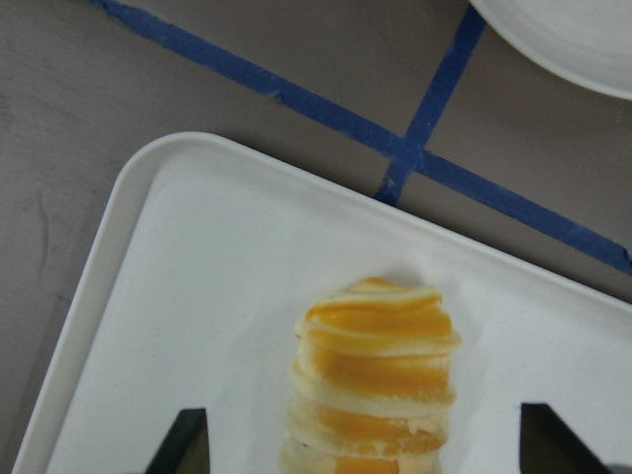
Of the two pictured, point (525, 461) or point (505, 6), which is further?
point (505, 6)

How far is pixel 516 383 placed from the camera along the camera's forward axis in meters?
0.227

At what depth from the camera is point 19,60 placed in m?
0.215

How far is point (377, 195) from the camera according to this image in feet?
0.722

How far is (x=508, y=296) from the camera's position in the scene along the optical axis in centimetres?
22.2

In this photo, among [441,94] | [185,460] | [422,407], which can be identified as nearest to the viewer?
[185,460]

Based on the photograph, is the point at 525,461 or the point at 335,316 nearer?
the point at 525,461

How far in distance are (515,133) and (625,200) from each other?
56mm

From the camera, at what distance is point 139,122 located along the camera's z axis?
0.217 m

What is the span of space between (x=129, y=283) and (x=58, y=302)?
1.35 inches

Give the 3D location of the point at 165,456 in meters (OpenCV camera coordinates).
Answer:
(-0.035, 0.051, 0.120)

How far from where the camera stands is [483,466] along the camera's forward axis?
0.233 meters

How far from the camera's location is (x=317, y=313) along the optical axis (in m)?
0.201

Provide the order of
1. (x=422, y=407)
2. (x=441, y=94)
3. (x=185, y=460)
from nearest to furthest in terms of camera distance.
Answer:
1. (x=185, y=460)
2. (x=422, y=407)
3. (x=441, y=94)

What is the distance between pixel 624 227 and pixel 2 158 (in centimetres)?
26.8

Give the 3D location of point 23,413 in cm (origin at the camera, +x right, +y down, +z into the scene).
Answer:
(-13.3, 8.1, 23.6)

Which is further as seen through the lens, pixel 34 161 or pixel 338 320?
pixel 34 161

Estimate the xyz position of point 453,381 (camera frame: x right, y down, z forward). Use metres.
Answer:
(0.061, 0.064, 0.228)

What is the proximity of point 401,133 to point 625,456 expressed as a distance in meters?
0.178

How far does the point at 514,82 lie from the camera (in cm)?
21.2

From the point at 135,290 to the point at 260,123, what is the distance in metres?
0.090

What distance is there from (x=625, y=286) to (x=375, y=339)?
0.118 metres

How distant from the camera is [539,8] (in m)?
0.200
